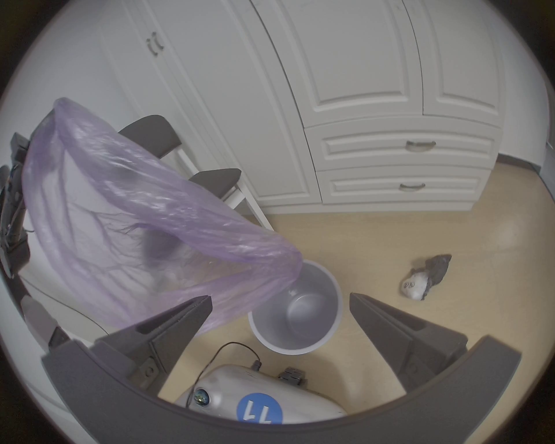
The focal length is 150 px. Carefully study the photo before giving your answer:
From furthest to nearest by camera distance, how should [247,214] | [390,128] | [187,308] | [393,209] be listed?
[247,214] → [393,209] → [390,128] → [187,308]

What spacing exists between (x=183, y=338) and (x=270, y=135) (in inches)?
23.69

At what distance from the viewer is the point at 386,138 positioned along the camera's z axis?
389mm

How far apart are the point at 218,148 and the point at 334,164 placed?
51.0cm

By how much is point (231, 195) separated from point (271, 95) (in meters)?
0.35

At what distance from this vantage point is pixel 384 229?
58.5cm

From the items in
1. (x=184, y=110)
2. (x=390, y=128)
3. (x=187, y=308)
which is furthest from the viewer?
(x=184, y=110)

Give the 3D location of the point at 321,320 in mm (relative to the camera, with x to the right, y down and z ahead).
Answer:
(150, 335, 450)

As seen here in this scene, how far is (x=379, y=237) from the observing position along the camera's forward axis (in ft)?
1.88

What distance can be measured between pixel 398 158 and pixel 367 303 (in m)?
0.58

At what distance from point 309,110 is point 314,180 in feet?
0.95

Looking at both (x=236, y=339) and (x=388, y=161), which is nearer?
(x=388, y=161)

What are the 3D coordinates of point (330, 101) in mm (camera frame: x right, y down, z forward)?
(161, -369, 367)

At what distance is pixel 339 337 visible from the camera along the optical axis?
0.40m

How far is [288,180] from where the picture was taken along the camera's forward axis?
2.207ft

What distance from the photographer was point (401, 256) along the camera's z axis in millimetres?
480

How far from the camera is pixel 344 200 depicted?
656 millimetres

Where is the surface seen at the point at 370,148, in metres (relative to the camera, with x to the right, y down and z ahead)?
(0.322, -0.255, 0.436)

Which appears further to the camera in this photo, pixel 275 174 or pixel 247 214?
pixel 247 214

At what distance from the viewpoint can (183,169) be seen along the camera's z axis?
79.2cm

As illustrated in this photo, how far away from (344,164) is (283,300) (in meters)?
0.54

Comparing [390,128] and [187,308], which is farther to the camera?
[390,128]

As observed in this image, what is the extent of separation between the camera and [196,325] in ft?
0.22
